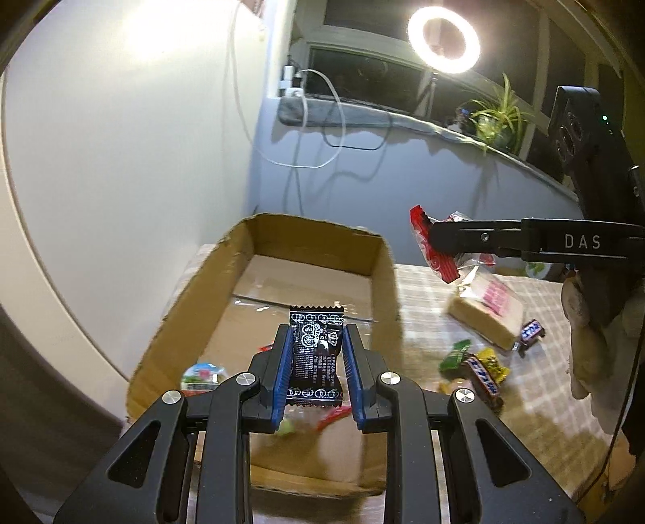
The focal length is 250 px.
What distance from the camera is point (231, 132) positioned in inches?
15.00

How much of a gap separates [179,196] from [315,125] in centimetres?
45.2

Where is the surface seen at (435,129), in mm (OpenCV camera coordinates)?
(325, -383, 556)

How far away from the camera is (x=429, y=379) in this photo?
8.27 inches

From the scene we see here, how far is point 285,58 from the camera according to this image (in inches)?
23.37

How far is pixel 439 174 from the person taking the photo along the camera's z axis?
2.111 feet

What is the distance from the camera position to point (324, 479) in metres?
0.131

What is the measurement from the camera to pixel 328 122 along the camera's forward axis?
0.564 metres

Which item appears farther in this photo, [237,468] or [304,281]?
[304,281]

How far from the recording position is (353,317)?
0.257 m

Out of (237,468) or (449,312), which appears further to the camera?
(449,312)

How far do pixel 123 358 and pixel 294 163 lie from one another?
24.33 inches

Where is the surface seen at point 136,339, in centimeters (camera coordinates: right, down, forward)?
(-17.7, 6.9, 18.6)

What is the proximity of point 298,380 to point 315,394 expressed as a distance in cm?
1.0

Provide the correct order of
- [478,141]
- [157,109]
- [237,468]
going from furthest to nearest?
[478,141]
[157,109]
[237,468]

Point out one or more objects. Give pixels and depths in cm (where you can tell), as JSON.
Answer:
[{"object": "pink label", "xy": [496, 294], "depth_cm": 25.9}, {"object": "blue-wrapped chocolate bar", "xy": [483, 375], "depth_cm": 19.1}, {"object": "small black sachet", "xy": [315, 357], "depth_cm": 11.3}, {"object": "checked tablecloth", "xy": [536, 408]}, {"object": "open cardboard box", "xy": [387, 277], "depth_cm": 24.1}, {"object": "picture lid", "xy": [202, 372], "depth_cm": 16.7}]

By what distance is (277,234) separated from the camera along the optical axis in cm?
30.2

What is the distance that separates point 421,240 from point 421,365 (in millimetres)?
141
